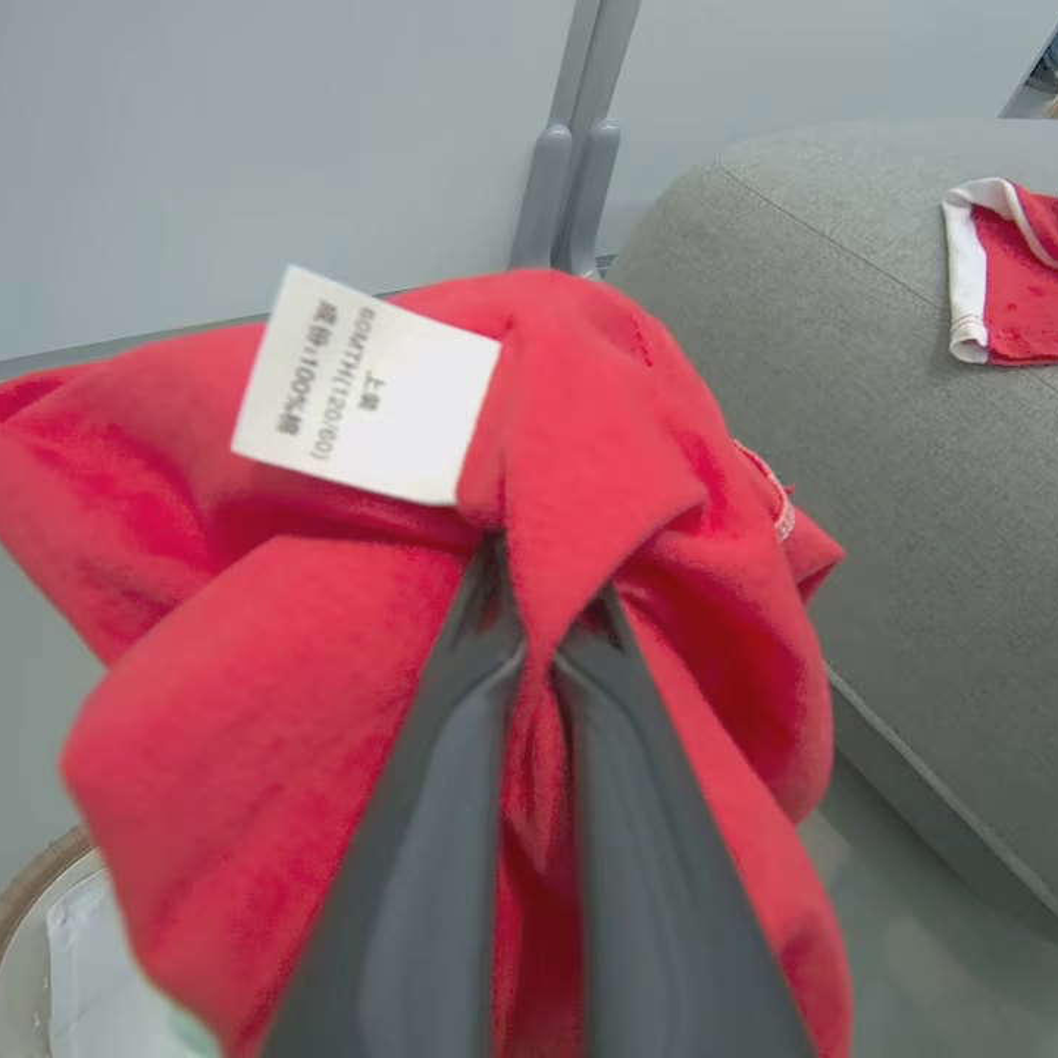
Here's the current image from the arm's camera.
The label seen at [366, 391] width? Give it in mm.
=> About 31 mm
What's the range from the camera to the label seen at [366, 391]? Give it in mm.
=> About 99 mm
